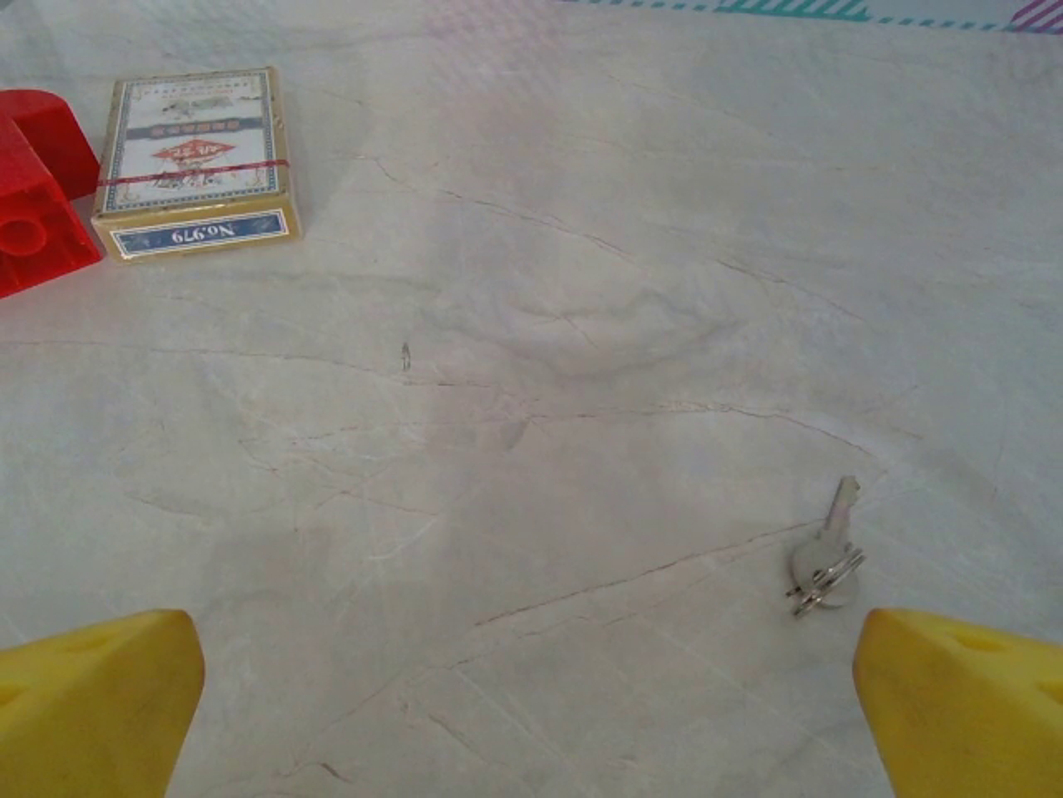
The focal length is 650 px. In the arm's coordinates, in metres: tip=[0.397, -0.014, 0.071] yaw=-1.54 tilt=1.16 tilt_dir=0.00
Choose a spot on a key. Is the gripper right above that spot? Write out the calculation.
Key: pixel (826, 557)
Spot straight below the gripper: (509, 737)
Error right in the image ≈ 0.078 m
Error up in the image ≈ 0.041 m
Image right, in the arm's axes = (cos(yaw), sin(yaw)) = (cos(-1.54), sin(-1.54)) = (0.031, -1.000)
Image up, in the arm's axes = (-sin(yaw), cos(yaw)) = (1.000, 0.031)
Move = error right × image right + error up × image up = 0.078 × (0.031, -1.000) + 0.041 × (1.000, 0.031) = (0.043, -0.077) m
Target = tip + move = (0.397, -0.014) + (0.043, -0.077) = (0.440, -0.091) m
Distance to move = √(0.043² + (-0.077)²) = 0.088 m
Lined up (within 0.02 m)? 0.088 ≥ 0.02, so no
